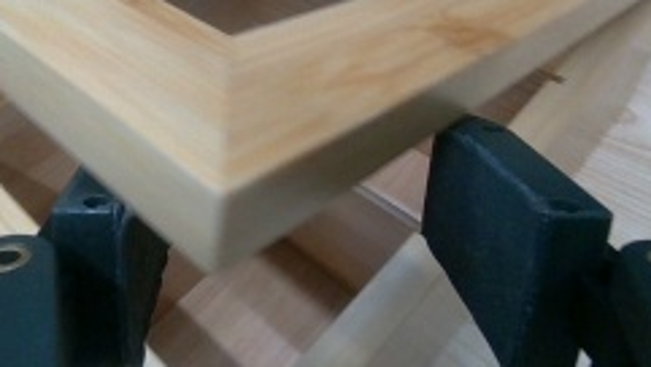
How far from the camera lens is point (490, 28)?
0.351ft

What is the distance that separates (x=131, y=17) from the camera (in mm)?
85

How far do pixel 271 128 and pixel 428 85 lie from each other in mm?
27

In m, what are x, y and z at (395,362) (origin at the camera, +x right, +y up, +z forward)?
(0.017, -0.045, 0.157)

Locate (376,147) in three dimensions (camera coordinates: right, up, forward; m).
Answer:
(0.007, 0.005, 0.082)

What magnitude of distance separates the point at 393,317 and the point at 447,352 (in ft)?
0.26

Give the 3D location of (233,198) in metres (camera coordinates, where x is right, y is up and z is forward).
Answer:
(-0.010, -0.002, 0.062)

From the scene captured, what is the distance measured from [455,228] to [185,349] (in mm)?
144

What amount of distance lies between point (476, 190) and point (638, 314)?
27 millimetres

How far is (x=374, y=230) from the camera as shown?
0.18 meters

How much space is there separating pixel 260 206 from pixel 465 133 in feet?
0.13

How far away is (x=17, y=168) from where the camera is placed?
0.675ft

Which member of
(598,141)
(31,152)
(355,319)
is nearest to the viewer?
(355,319)

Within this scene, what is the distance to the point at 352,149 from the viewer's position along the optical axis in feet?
0.25

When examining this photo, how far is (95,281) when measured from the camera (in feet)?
0.23

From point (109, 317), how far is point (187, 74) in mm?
33

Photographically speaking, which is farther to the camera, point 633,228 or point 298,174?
point 633,228

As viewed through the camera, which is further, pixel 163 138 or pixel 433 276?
pixel 433 276

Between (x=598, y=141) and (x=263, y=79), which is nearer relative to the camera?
(x=263, y=79)

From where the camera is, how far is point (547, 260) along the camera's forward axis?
0.08 metres

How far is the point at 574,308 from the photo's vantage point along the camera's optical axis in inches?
3.12

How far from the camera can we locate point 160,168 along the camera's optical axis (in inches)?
2.55

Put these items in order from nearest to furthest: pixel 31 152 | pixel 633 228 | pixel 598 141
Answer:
1. pixel 31 152
2. pixel 633 228
3. pixel 598 141
